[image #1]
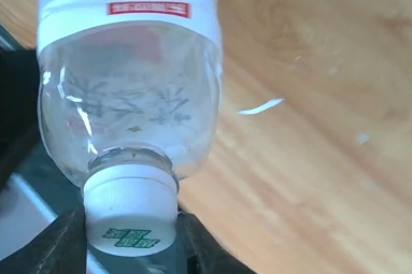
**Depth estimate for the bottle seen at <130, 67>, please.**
156 millimeters

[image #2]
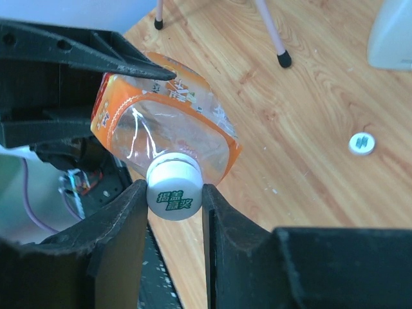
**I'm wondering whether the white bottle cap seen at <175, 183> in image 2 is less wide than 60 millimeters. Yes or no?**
yes

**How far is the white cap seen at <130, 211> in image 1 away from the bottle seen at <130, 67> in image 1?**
49 millimeters

